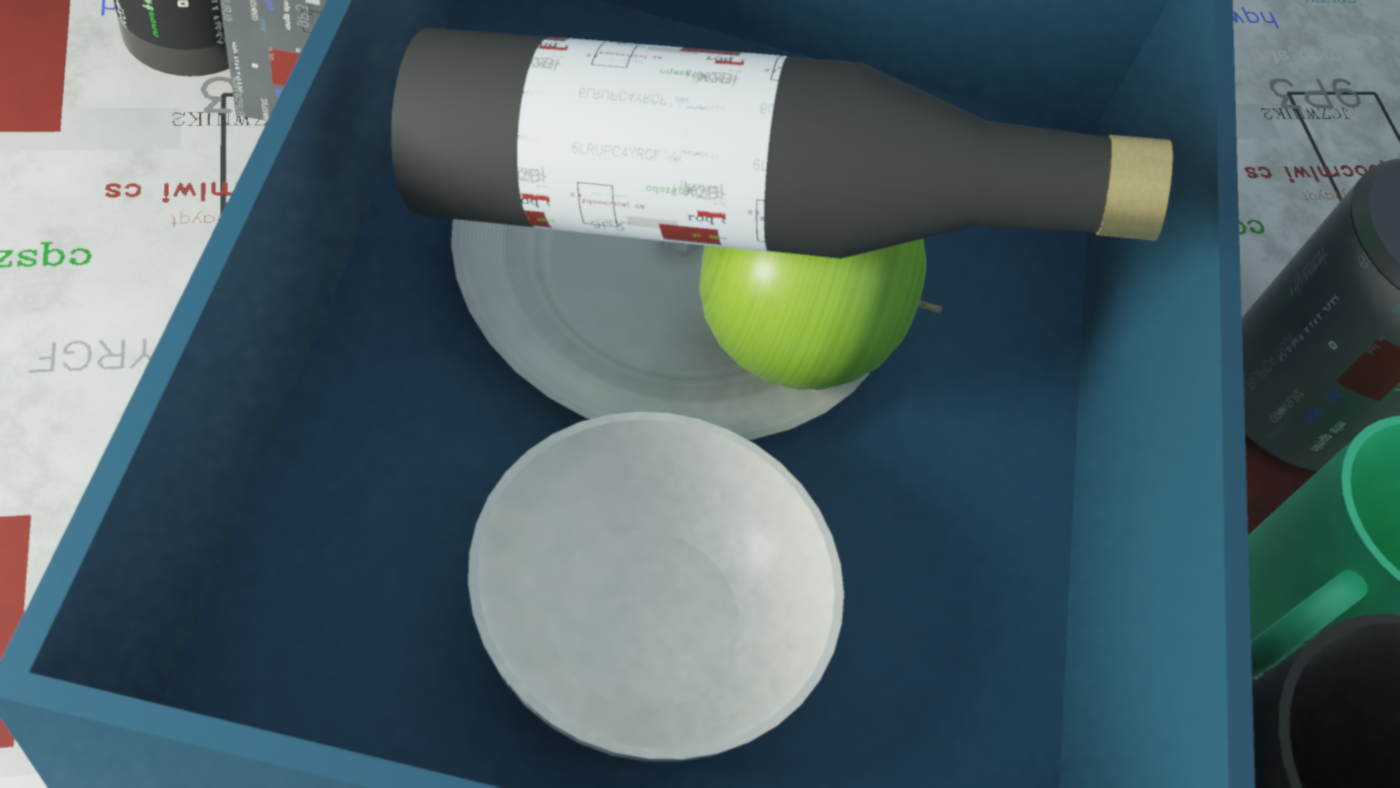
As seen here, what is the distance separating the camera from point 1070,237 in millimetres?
615

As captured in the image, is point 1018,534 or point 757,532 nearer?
point 757,532

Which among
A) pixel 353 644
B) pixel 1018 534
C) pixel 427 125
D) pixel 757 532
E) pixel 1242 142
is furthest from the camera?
pixel 1242 142

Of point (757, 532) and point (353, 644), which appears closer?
point (353, 644)

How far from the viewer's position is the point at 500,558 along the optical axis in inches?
18.45

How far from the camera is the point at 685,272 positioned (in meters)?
0.564

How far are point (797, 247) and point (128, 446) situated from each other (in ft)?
0.652

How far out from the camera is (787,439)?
0.536 metres

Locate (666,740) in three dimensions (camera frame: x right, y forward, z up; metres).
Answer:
(-0.010, 0.451, -0.108)

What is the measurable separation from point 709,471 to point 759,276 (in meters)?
0.070

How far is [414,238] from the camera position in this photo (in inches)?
21.87

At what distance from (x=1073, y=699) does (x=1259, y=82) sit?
0.354 metres

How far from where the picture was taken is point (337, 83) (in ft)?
1.523

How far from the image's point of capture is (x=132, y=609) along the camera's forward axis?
392 mm

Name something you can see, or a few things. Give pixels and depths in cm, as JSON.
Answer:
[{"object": "bottle", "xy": [738, 150], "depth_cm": 42.4}]

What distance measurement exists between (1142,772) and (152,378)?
0.968 ft

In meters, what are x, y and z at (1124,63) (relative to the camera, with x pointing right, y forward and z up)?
(0.180, 0.616, 0.140)

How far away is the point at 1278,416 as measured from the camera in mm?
556
